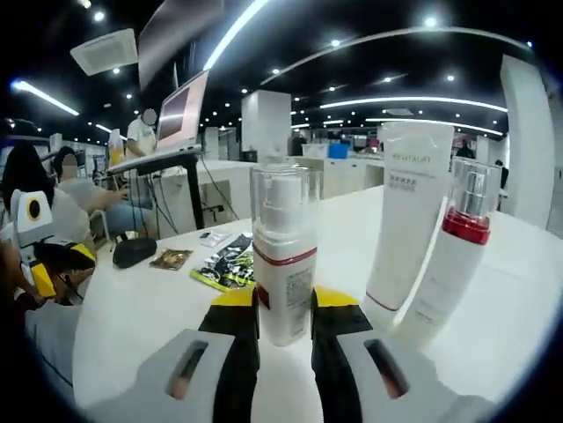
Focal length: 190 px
[request] Is the camera closer to the upright white pump bottle seen at (283, 256) than to the tall white tube seen at (406, 211)?
[reply] Yes
[request] the depth at the surface at (275, 151)? Use centimetres.
[reply] 453.1
[request] Find which of the raised laptop seen at (181, 115) and the surface at (274, 221) lies farther from the camera.
[reply] raised laptop seen at (181, 115)
[request] Quick one: depth of the surface at (389, 315)? Use centimetres.
[reply] 13.1
[request] Next, the distance between the upright white pump bottle seen at (283, 256) and the tall white tube seen at (406, 211). Use centimetres.
[reply] 9.5
